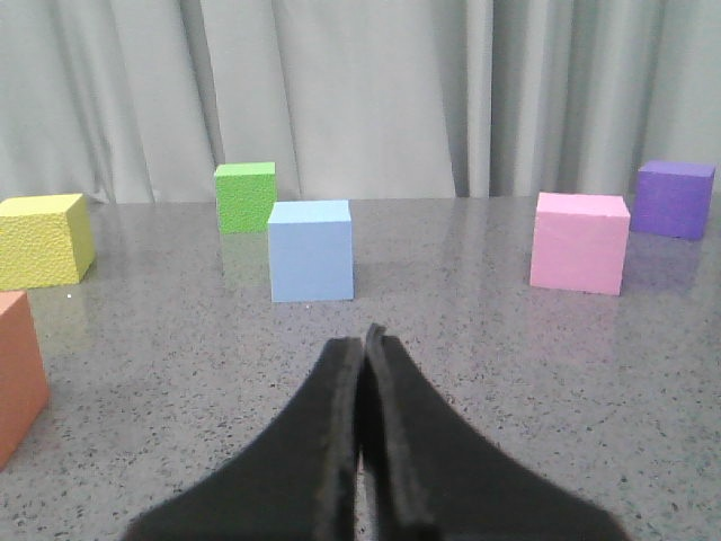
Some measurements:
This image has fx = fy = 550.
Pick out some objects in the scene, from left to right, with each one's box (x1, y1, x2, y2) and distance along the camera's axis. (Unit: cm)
yellow cube: [0, 194, 95, 291], 43.6 cm
orange cube: [0, 291, 50, 470], 27.4 cm
green cube: [215, 162, 277, 233], 56.0 cm
light blue cube: [268, 201, 354, 302], 39.4 cm
pink cube: [531, 193, 630, 295], 40.2 cm
purple cube: [630, 161, 715, 240], 52.0 cm

